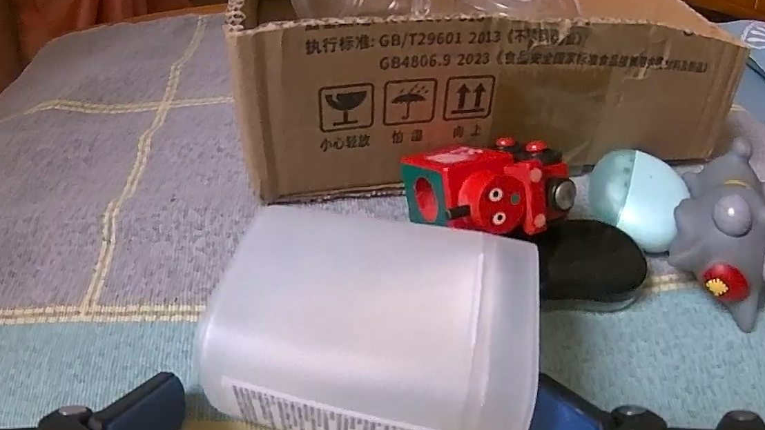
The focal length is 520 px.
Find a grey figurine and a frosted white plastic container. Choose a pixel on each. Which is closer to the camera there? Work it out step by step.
Grey figurine: pixel (725, 235), depth ≈ 15.5 cm
Frosted white plastic container: pixel (373, 339), depth ≈ 11.9 cm
Comparison: 11.9 < 15.5
Answer: frosted white plastic container
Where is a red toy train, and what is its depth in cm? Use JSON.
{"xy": [487, 194], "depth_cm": 16.1}
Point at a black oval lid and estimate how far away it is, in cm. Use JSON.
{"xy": [594, 263], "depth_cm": 17.6}
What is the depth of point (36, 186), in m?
0.219
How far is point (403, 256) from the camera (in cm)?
13.6
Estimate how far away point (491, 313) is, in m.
0.121
